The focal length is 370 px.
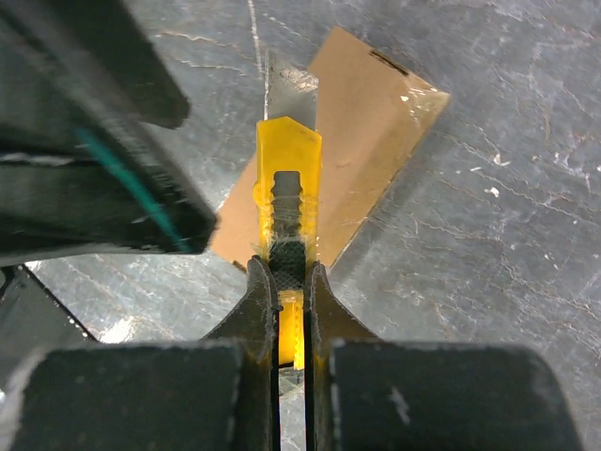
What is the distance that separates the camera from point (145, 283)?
1.125 ft

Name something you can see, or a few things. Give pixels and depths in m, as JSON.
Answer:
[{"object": "yellow utility knife", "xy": [286, 187], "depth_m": 0.129}]

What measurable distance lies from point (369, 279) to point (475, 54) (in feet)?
0.637

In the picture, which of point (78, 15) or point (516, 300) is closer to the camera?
point (78, 15)

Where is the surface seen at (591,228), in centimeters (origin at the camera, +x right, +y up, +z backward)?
(22.2, -0.2, -27.6)

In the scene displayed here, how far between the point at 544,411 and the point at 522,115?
0.306 metres

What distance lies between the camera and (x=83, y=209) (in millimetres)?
78

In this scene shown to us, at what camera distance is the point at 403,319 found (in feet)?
1.003

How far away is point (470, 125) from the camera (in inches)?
11.19

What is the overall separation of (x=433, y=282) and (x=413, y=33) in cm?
19.8

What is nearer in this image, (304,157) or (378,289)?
(304,157)

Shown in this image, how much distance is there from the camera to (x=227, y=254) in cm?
27.1

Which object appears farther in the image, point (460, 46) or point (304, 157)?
point (460, 46)

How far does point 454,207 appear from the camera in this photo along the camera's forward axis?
0.956 feet

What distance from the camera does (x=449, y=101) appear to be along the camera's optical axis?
0.285m

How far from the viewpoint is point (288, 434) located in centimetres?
33.2

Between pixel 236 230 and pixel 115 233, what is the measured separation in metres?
0.184

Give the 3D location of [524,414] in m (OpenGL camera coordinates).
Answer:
(0.019, -0.016, -0.030)
